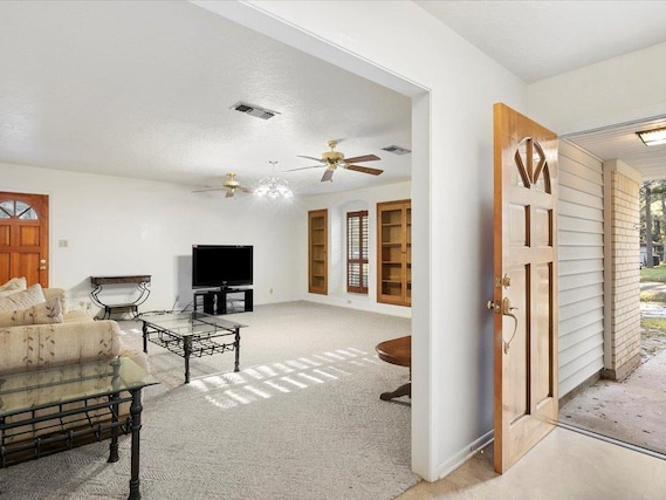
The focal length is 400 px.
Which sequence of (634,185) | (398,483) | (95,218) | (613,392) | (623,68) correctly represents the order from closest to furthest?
(398,483) → (623,68) → (613,392) → (634,185) → (95,218)

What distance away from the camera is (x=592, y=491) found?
2.03 m

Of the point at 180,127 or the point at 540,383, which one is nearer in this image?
the point at 540,383

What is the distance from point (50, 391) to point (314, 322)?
483cm

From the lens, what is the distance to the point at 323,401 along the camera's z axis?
318 centimetres

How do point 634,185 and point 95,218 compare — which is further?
point 95,218

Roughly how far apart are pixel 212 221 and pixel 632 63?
6.85m

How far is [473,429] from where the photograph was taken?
7.93ft

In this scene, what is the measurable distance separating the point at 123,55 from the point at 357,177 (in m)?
4.50

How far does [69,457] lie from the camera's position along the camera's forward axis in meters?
2.26

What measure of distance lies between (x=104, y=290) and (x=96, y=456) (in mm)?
4907

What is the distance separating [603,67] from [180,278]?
6.88 metres

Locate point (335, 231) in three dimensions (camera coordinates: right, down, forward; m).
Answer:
(0.04, -0.41, 8.75)

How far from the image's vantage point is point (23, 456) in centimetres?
215

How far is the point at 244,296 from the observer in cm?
785

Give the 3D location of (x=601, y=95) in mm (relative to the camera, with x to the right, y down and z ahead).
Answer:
(1730, -998, 2614)

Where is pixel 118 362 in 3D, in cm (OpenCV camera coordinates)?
(-125, 65, 228)

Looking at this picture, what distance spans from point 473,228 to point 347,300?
595 cm

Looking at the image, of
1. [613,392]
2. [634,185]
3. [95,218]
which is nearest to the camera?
[613,392]

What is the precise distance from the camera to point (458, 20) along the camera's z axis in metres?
2.16

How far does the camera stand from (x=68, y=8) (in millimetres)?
2039

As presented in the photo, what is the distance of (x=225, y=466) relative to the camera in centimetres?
221

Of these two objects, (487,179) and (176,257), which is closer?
(487,179)
